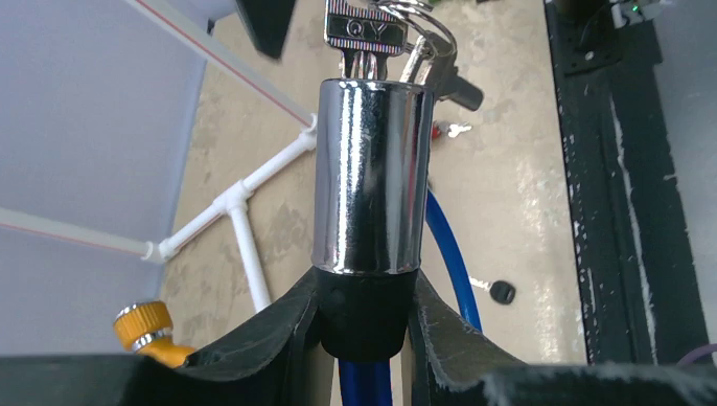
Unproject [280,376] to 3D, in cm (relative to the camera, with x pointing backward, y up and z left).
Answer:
(-7.2, -2.7, 1.2)

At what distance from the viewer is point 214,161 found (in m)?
0.878

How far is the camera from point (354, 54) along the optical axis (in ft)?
0.304

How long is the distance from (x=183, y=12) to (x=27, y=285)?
2.080 ft

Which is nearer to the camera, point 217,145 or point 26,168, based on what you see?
point 26,168

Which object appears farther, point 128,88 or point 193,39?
point 128,88

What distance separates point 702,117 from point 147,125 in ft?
2.947

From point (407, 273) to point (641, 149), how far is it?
50.2 cm

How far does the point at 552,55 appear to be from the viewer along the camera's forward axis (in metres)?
0.581

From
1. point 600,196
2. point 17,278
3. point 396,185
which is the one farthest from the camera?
point 17,278

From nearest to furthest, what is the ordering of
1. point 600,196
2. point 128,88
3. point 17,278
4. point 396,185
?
point 396,185 < point 600,196 < point 17,278 < point 128,88

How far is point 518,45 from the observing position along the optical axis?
61.7cm

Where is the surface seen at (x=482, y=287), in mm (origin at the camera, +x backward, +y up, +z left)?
(-537, -102, -151)

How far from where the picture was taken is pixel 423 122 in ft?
0.304

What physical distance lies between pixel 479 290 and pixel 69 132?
694mm

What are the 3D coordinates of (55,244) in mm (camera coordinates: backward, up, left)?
(-725, -63, 464)

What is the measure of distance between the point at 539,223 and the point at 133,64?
795 millimetres

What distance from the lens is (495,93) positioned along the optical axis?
2.010ft

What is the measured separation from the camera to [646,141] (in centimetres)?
48.3

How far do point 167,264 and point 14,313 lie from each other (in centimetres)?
23.2

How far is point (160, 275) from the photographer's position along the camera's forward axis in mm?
850

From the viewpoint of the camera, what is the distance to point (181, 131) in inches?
37.91

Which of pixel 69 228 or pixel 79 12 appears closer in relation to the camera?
pixel 69 228
